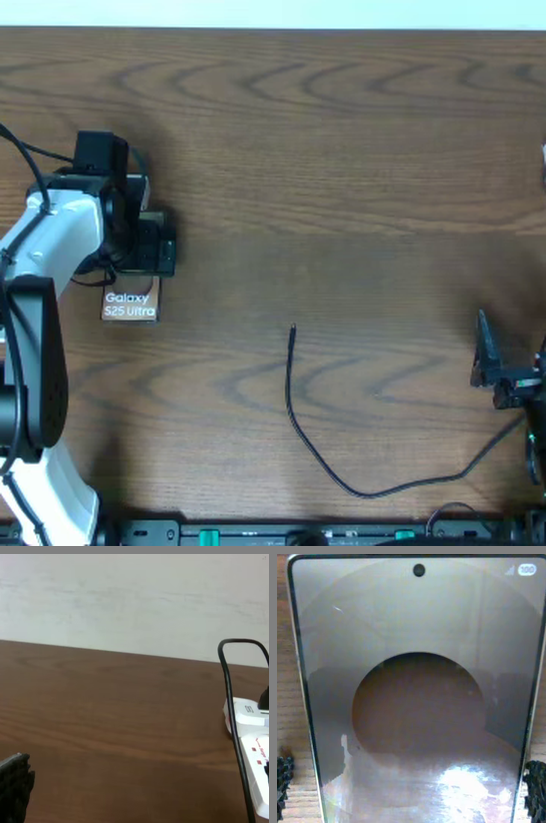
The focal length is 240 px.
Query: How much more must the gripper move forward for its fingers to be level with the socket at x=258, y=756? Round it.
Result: ~0.17m
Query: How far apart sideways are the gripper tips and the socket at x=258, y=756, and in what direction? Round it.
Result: right: 0.14m
